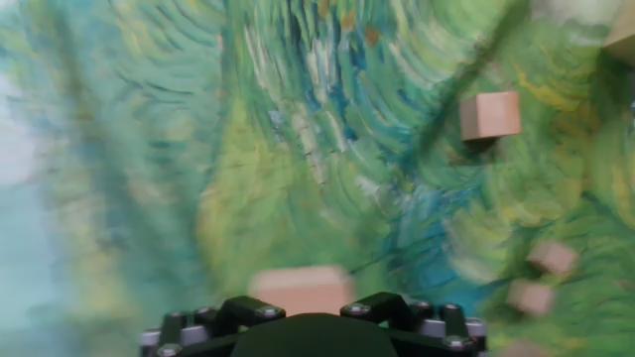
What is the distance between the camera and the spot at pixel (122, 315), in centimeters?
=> 32.2
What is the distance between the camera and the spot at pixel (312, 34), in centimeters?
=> 33.7
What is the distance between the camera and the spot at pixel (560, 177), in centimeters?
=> 36.3
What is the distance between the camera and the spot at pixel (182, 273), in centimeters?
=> 32.6
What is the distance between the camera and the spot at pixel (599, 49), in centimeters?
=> 36.6
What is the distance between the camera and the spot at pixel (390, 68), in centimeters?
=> 34.4
